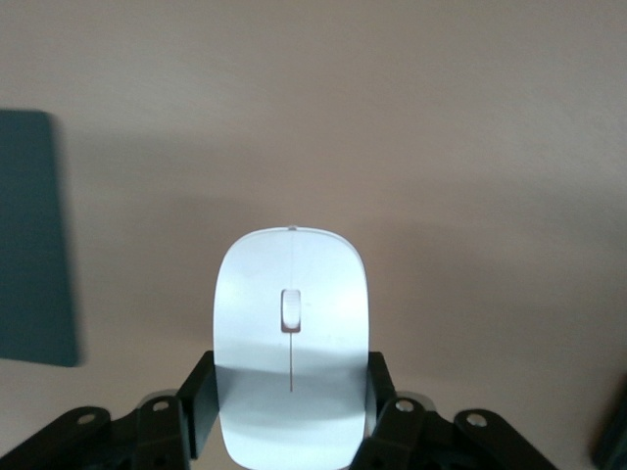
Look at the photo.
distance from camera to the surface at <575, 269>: 25 centimeters
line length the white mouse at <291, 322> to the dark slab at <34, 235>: 26 centimeters
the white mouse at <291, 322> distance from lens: 14 centimeters
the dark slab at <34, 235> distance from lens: 29 centimeters
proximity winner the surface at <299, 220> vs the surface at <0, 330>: The surface at <299, 220>
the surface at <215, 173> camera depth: 27 centimeters
